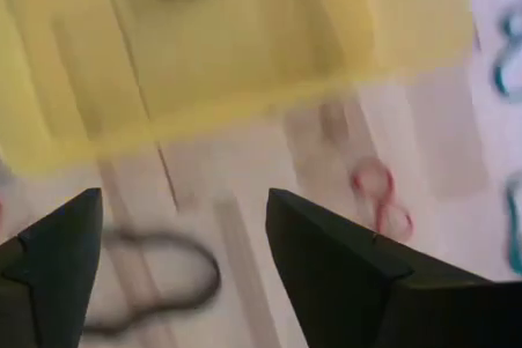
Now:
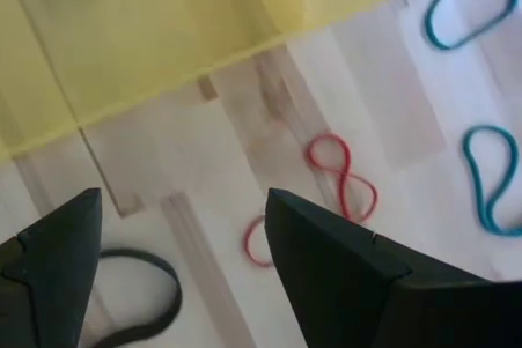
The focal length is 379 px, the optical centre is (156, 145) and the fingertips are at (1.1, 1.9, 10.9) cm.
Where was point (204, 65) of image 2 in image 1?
[272, 90]
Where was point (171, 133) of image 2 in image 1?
[232, 147]
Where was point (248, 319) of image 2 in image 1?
[273, 310]
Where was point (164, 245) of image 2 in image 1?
[211, 240]
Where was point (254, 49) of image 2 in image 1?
[321, 81]
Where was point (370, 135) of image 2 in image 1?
[417, 168]
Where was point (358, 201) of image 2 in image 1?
[392, 225]
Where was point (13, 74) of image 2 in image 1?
[102, 79]
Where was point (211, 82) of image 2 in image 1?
[276, 106]
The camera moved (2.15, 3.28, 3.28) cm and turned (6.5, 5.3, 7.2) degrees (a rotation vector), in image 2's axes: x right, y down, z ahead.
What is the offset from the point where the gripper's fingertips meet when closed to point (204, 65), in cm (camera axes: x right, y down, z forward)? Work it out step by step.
Match in image 1: (272, 90)
Lens distortion: small
Corrected for the turn = (272, 90) rotated by (-6.5, -5.3, -7.2) degrees = (229, 123)
Parallax in y = 123 - 65 = 58 px
Pixels from centre = 123 - 145 = -22 px
Depth = (focal length × move down - pixels from centre × move ahead) / parallax = (379 × 3.28 - (-22) × 3.28) / 58 = (1243.12 - (-72.16)) / 58 = 1315.28 / 58 = 22.7 cm
Right of the camera = (x - centre x) × depth / focal length = (204 - 156) × 22.7 / 379 = 2.9 cm
Down from the camera = (y - centre y) × depth / focal length = (65 - 145) × 22.7 / 379 = -4.8 cm
From the fingertips = (right, down, depth) - fingertips = (2.9, -4.8, 22.7) - (1.1, 1.9, 10.9) = (1.8, -6.7, 11.8) cm
Between the fingers? no
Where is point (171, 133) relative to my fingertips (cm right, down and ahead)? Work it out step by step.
Match in image 1: (232, 147)
Lens distortion: small
Corrected for the turn = (232, 147) rotated by (-6.5, -5.3, -7.2) degrees = (199, 182)
Parallax in y = 182 - 133 = 49 px
Pixels from centre = 182 - 145 = 37 px
Depth = (focal length × move down - pixels from centre × move ahead) / parallax = (379 × 3.28 - 37 × 3.28) / 49 = (1243.12 - 121.36) / 49 = 1121.76 / 49 = 22.9 cm
Right of the camera = (x - centre x) × depth / focal length = (171 - 156) × 22.9 / 379 = 0.9 cm
Down from the camera = (y - centre y) × depth / focal length = (133 - 145) × 22.9 / 379 = -0.7 cm
From the fingertips = (right, down, depth) - fingertips = (0.9, -0.7, 22.9) - (1.1, 1.9, 10.9) = (-0.2, -2.6, 12.0) cm
Between the fingers? no
